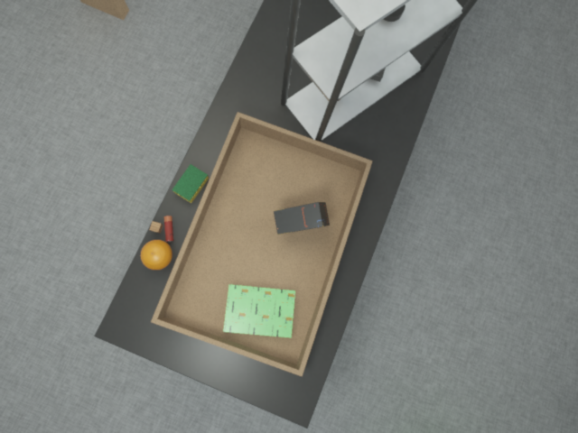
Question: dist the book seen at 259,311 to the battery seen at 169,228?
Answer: Around 33.5 cm.

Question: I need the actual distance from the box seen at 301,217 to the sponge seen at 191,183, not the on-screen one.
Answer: Around 32.7 cm.

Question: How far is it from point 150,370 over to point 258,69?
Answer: Around 127.7 cm.

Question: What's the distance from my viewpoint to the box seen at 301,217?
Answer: Around 100.3 cm.

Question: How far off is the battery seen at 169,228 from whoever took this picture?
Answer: Around 106.0 cm.

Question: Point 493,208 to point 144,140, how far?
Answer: Around 167.8 cm.

